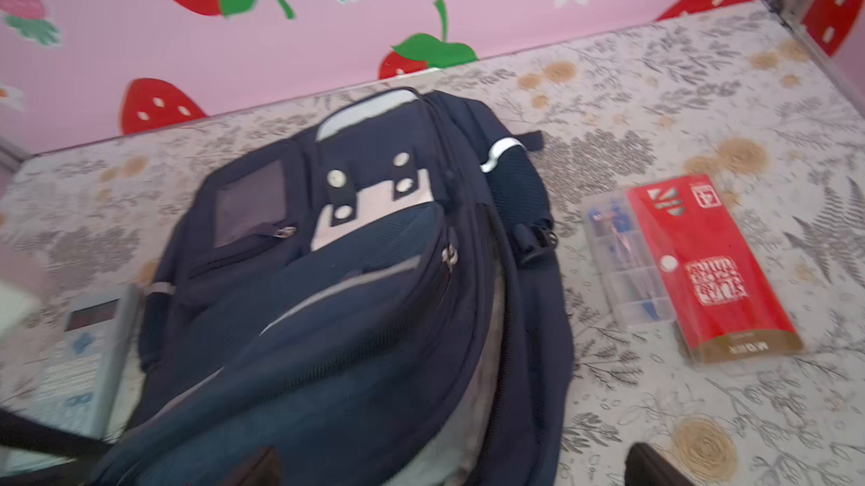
which direction does the calculator at column 79, row 381 have to move sideways to be centered in the pic?
Right
Which horizontal direction in the frame leads the red packet at column 734, row 320 to the calculator at column 79, row 381?
Left
